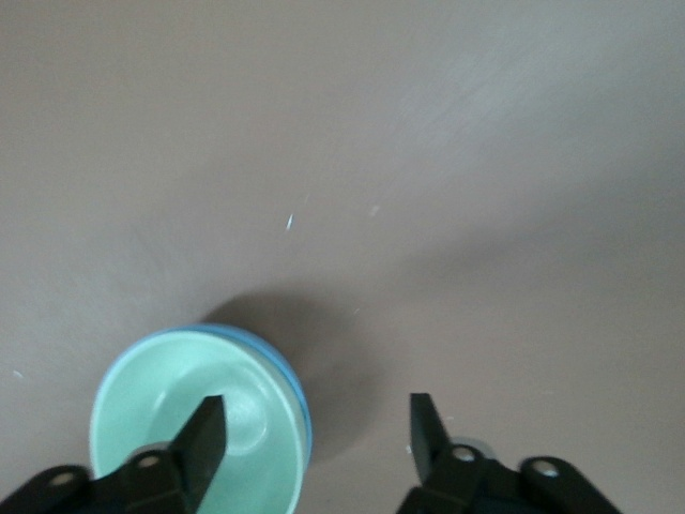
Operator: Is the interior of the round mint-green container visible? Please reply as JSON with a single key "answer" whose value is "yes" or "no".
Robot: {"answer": "yes"}
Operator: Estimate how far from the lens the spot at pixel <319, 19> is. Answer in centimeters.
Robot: It's roughly 27 centimetres from the lens.
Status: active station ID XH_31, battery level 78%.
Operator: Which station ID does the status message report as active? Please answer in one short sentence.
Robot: The active station ID is XH_31.
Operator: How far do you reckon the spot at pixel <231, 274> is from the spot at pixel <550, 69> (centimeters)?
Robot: I'd say 25 centimetres.
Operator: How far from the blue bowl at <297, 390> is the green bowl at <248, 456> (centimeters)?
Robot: Approximately 7 centimetres.
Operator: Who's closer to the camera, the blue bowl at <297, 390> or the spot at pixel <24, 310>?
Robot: The blue bowl at <297, 390> is the nearer one.
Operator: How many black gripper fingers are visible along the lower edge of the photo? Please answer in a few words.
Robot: Two gripper fingers.
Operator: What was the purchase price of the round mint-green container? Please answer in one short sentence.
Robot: The price of the container cannot be determined from the photo.
